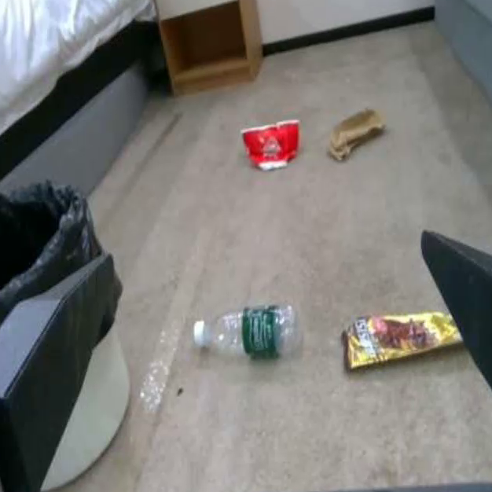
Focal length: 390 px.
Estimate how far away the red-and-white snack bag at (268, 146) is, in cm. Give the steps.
Actual size ≈ 15.1 cm
Opposite edges: (247, 151), (299, 141)
Apparent size = √((299 - 247)² + (151 - 141)²) = 53 px
Distance = focal length × actual size / apparent size = 390 × 15.1 / 53 = 111.1 cm
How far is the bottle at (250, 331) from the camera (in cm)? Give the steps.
Actual size ≈ 18.2 cm
Opposite edges: (193, 331), (300, 331)
Apparent size = 300 - 193 = 107 px
Distance = focal length × actual size / apparent size = 390 × 18.2 / 107 = 66.3 cm
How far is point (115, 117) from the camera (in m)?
1.486
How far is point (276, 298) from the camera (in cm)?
73.3
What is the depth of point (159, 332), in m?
0.740
